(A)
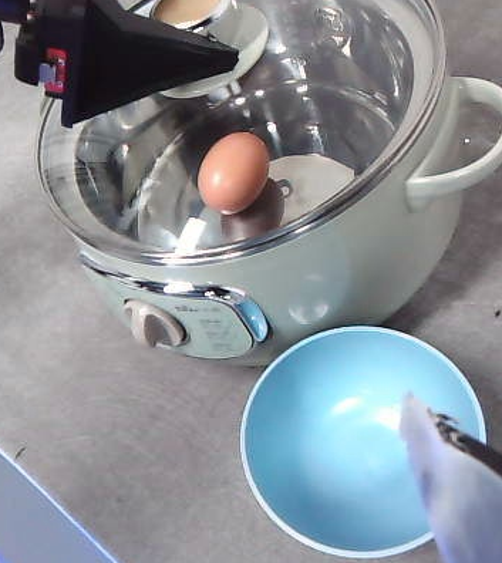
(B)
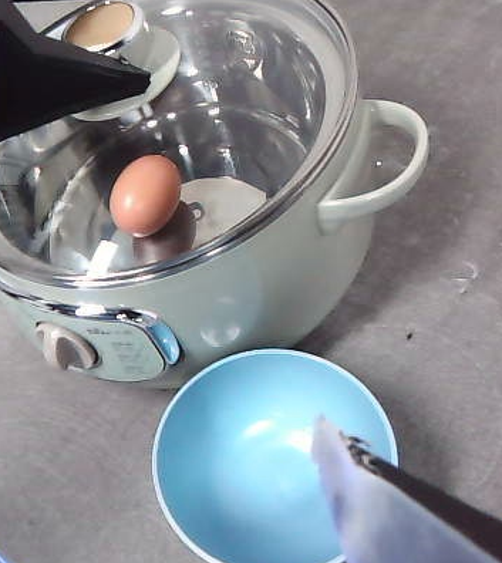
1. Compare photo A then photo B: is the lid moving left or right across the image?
left
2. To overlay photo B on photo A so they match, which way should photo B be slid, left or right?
right
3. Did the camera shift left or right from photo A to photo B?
right
